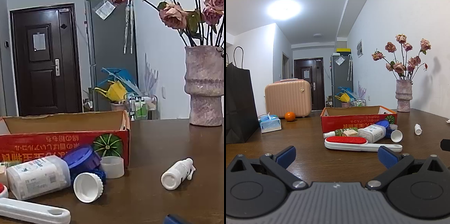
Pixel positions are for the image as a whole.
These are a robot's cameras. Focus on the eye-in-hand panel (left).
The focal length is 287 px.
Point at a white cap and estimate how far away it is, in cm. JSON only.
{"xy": [87, 186], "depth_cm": 39.1}
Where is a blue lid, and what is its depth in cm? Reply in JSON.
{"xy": [81, 157], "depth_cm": 44.7}
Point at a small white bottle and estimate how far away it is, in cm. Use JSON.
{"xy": [177, 173], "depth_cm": 39.7}
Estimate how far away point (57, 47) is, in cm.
493.3
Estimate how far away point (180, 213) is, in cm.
33.3
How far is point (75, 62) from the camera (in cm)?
499.8
